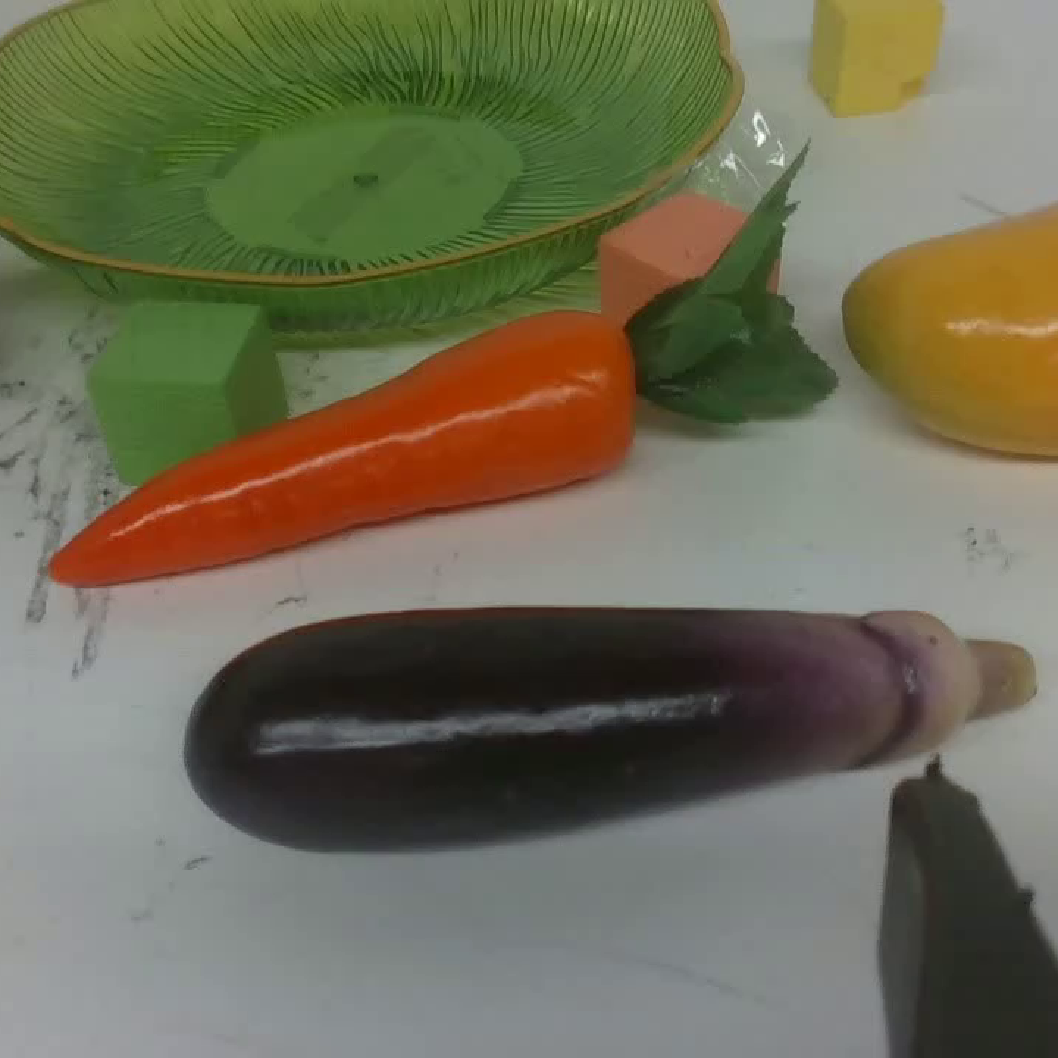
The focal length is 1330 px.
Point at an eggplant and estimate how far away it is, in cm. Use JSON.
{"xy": [545, 728], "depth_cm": 23.7}
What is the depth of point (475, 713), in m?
0.237
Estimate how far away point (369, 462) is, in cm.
30.7
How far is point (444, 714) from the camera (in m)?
0.237
